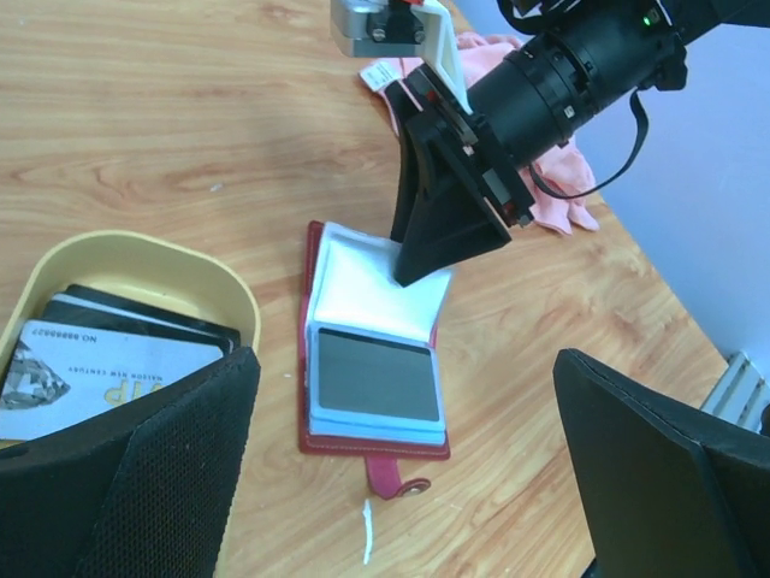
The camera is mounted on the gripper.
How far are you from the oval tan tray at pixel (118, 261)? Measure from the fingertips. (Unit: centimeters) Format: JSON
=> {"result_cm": 19.3}
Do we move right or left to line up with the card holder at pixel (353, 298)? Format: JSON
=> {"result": "left"}
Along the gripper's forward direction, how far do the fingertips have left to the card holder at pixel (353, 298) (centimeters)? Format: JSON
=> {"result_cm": 13.8}
